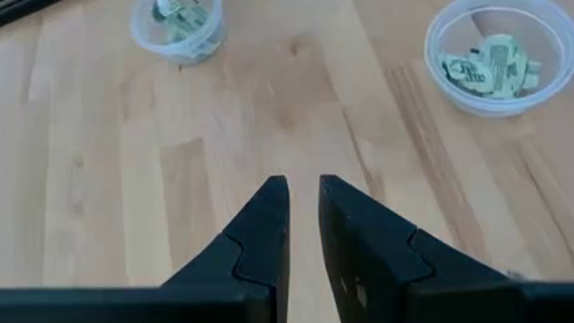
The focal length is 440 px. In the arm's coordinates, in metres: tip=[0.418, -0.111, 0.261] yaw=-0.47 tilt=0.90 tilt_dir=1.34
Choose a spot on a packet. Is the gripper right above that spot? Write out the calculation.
Packet: at (171, 7)
Spot straight below the gripper: (372, 303)
Gap right in the image: about -0.167 m
Gap up in the image: about 0.287 m
Image right, in the arm's axes = (cos(yaw), sin(yaw)) = (cos(-0.47), sin(-0.47)) = (0.892, -0.453)
Image up, in the arm's axes = (-sin(yaw), cos(yaw)) = (0.453, 0.892)
Move = gap right * image right + gap up * image up = -0.167 * (0.892, -0.453) + 0.287 * (0.453, 0.892) = (-0.019, 0.332) m
New position = tip + move = (0.418, -0.111) + (-0.019, 0.332) = (0.399, 0.221) m
Length of the move = sqrt((-0.019)^2 + 0.332^2) = 0.333 m
Lined up (within 0.02 m)? 0.333 >= 0.02, so no
